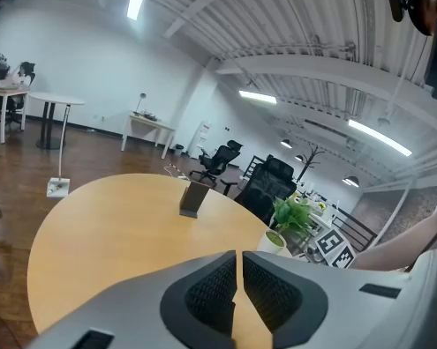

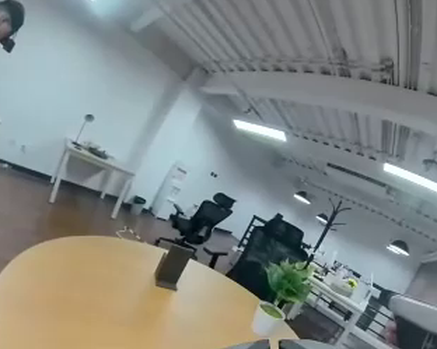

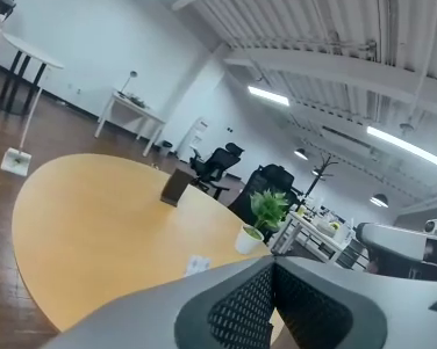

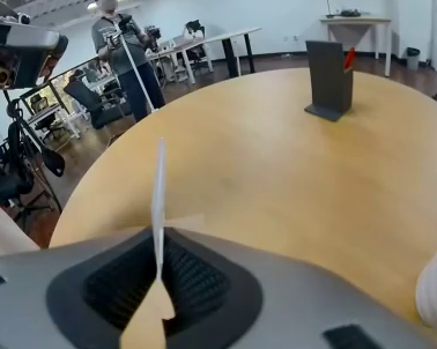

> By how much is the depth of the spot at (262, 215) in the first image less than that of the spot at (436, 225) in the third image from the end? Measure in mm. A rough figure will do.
1706 millimetres
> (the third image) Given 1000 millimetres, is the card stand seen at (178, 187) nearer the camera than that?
yes
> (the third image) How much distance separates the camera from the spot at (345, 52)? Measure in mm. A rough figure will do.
1671 millimetres
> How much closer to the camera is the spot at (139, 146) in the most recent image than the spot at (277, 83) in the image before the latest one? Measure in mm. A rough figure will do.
3505 millimetres
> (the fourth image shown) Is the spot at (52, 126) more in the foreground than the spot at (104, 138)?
no
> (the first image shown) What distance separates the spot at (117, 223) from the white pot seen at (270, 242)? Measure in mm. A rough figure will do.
559 millimetres
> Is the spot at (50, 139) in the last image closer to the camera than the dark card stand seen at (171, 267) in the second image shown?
no
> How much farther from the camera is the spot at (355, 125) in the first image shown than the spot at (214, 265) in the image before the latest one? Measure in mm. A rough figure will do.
942 millimetres
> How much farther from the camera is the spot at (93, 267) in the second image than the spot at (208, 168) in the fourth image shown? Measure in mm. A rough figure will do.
291 millimetres
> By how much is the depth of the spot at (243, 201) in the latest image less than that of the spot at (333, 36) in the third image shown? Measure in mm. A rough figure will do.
1282 millimetres
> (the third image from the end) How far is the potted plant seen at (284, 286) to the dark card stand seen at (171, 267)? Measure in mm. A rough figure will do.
412 millimetres
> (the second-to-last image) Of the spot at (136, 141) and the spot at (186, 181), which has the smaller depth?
the spot at (186, 181)
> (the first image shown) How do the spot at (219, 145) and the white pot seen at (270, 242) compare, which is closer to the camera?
the white pot seen at (270, 242)
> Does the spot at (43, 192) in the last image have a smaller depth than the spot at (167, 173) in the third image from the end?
yes
